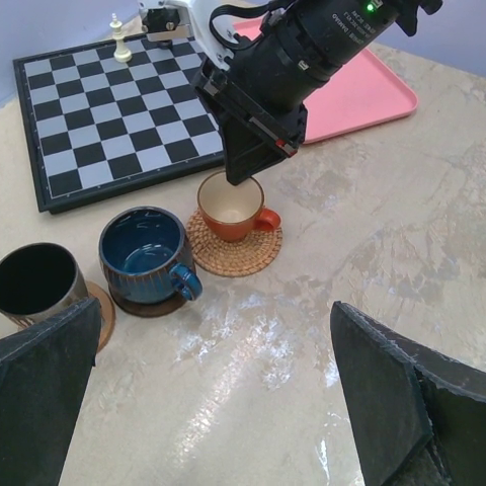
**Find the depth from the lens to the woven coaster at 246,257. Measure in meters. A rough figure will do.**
The depth is 0.42 meters.

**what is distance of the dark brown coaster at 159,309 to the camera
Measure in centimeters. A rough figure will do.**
Roughly 38 centimeters.

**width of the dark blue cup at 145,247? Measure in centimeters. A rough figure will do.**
It measures about 8 centimeters.

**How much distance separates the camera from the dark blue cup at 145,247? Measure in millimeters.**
Roughly 408 millimeters from the viewpoint.

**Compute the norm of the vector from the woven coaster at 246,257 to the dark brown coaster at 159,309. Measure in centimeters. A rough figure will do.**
They're about 11 centimeters apart.

